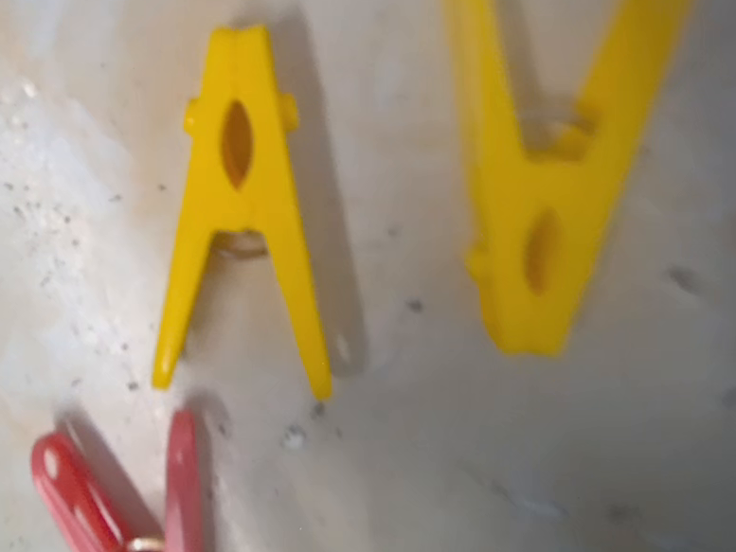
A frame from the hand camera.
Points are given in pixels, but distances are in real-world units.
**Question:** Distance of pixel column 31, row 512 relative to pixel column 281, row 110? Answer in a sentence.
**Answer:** They're about 0.091 m apart.

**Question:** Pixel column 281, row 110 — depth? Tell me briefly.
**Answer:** Depth: 0.094 m.

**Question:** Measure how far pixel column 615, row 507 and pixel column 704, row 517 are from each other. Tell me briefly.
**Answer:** Around 0.013 m, point to point.

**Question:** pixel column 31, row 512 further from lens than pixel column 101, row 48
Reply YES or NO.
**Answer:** YES

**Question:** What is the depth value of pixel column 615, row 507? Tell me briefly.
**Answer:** Close to 0.125 m.

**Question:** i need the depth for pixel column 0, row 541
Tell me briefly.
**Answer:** 0.122 m, roughly.

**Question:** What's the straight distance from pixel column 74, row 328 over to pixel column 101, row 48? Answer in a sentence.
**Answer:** It comes to 0.047 m.

